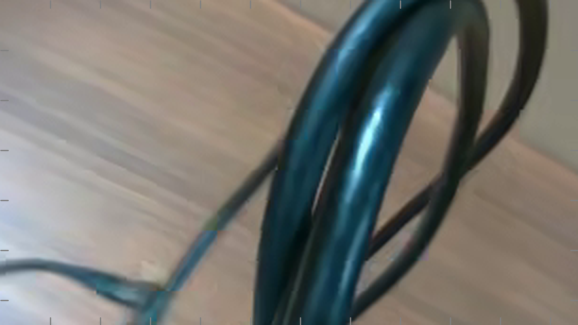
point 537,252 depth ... 55.8 centimetres.
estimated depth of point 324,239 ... 6.9 centimetres.
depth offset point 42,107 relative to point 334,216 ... 40.4 centimetres.
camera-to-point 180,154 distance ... 49.1 centimetres.
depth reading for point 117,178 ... 46.2 centimetres.
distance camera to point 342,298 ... 6.8 centimetres.
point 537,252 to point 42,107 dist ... 44.3 centimetres.
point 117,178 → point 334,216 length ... 41.6 centimetres.
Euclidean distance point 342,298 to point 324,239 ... 0.7 centimetres.
